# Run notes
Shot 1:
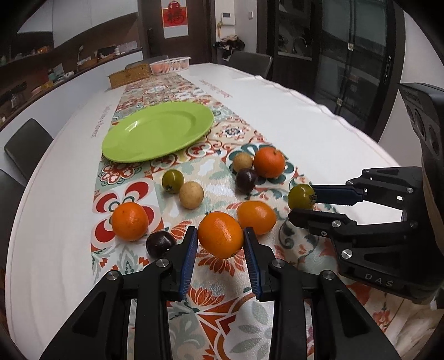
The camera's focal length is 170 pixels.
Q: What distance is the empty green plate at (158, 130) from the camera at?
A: I'd estimate 29.6 centimeters.
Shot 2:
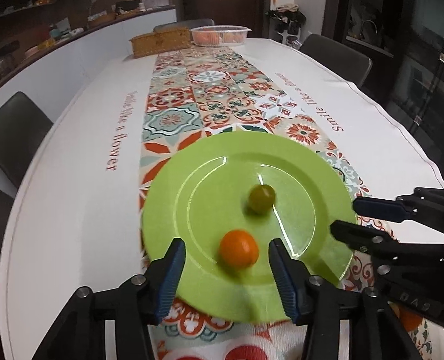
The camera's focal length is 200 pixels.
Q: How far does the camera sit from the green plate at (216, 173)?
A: 22.8 centimeters.
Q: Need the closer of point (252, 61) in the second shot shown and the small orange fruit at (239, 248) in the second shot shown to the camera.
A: Pretty sure it's the small orange fruit at (239, 248) in the second shot shown.
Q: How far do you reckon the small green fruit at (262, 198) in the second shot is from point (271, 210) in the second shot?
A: About 2.4 centimeters, straight-line.
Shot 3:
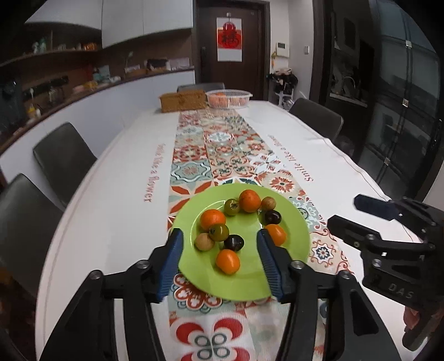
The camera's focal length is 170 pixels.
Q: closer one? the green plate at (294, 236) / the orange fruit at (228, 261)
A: The orange fruit is the nearer one.
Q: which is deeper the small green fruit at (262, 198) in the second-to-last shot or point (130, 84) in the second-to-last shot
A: Point (130, 84) in the second-to-last shot, I'd say.
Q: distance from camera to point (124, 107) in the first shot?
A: Roughly 44.7 centimeters.
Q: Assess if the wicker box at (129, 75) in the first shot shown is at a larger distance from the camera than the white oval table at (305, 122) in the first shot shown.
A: Yes.
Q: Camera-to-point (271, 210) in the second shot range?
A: That's 19.7 centimeters.
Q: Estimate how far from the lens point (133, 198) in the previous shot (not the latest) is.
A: Roughly 21.8 centimeters from the viewpoint.
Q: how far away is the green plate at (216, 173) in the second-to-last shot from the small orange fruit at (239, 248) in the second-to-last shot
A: About 10.4 centimeters apart.
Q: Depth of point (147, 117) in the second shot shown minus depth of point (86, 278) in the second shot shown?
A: Roughly 17.8 centimeters.
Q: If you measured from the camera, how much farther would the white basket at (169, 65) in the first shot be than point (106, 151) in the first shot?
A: About 53.0 centimeters.
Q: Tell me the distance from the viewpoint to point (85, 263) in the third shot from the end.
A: The camera is 13.6 centimeters from point (85, 263) in the third shot from the end.
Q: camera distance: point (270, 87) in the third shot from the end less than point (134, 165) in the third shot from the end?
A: No.
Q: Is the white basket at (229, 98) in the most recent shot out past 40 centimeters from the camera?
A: Yes.
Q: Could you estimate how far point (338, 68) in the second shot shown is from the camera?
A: Maybe 51.9 centimeters.
